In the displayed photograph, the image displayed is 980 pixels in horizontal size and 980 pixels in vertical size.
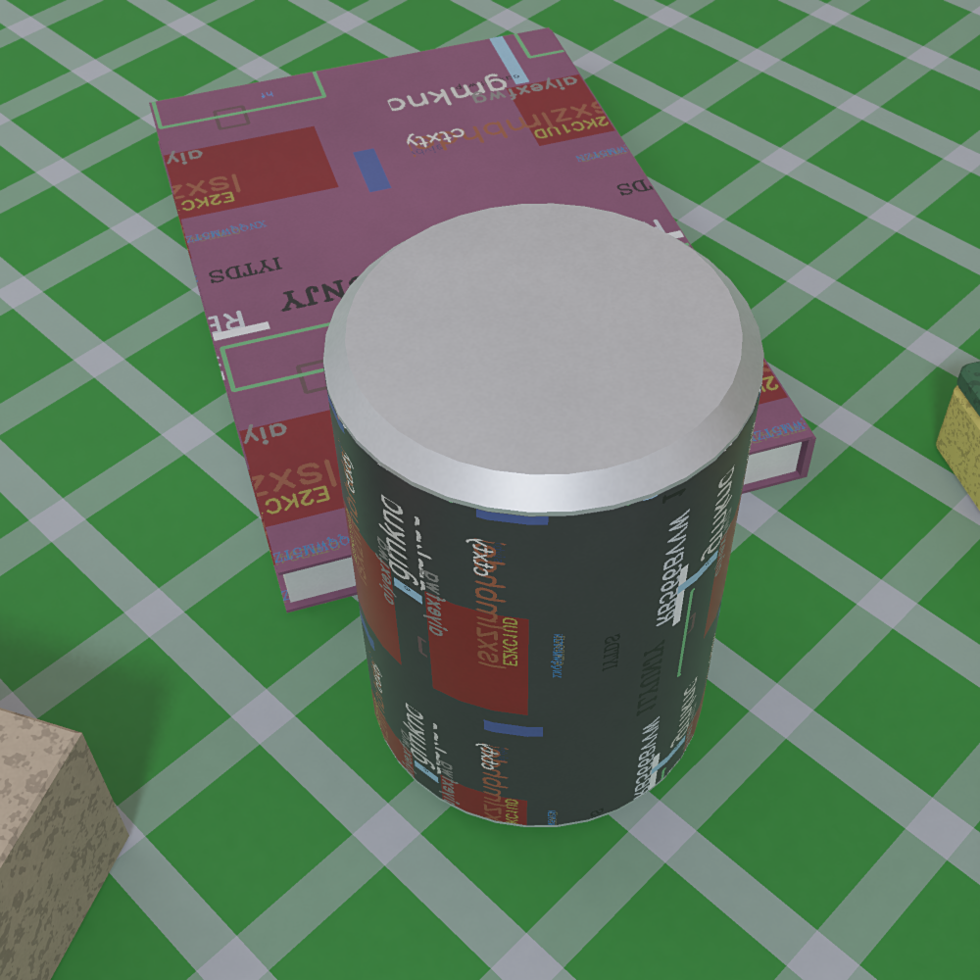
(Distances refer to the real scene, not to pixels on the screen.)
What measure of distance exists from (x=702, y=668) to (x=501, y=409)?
0.09 meters

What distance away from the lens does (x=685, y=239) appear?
0.39m

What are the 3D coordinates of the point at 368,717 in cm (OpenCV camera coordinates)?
(-2.7, 5.1, 30.9)

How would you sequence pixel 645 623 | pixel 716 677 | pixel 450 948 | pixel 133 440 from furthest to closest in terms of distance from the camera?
1. pixel 133 440
2. pixel 716 677
3. pixel 450 948
4. pixel 645 623

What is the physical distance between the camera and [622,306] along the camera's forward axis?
0.23 meters

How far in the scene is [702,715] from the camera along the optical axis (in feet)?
1.01

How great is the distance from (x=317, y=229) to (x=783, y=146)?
15.6cm

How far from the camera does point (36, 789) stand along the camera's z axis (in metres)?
0.25

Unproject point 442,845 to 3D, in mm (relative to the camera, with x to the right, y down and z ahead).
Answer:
(-10, 74, 289)

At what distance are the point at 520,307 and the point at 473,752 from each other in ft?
0.29

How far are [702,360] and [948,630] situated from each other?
0.13m

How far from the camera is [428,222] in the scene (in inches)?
15.69

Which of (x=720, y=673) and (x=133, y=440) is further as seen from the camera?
(x=133, y=440)

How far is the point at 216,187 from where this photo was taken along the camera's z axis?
411 mm

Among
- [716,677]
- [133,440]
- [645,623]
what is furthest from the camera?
[133,440]

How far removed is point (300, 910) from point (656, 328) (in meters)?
0.14

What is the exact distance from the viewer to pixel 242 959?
10.77 inches

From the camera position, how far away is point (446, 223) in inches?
9.79

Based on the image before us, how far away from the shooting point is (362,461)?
0.22 metres

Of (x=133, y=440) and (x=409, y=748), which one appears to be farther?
(x=133, y=440)

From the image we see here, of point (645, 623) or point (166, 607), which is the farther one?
point (166, 607)

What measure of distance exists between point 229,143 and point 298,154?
22 mm

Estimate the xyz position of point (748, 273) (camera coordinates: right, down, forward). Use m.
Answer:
(0.076, -0.063, 0.406)
